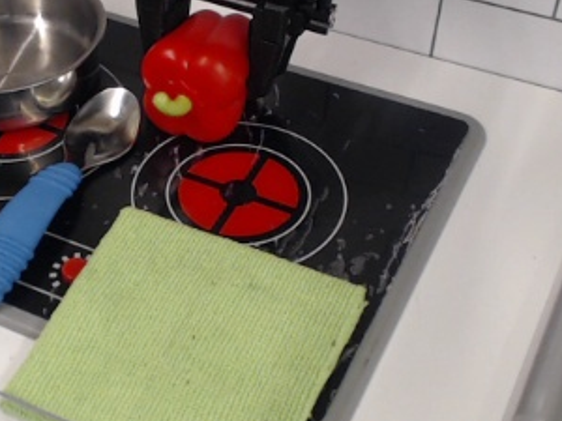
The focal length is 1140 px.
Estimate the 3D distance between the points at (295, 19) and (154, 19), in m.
0.064
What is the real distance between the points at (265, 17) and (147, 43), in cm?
6.4
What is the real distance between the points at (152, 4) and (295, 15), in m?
0.064
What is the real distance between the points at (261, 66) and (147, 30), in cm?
5.6
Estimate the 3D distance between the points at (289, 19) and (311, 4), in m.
0.014
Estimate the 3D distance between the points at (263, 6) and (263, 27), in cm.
0.9
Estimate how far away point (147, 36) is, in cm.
51.5
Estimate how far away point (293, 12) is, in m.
0.476
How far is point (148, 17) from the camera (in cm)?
50.7
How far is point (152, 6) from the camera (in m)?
0.502
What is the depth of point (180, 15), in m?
0.528
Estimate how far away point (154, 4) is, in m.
0.501
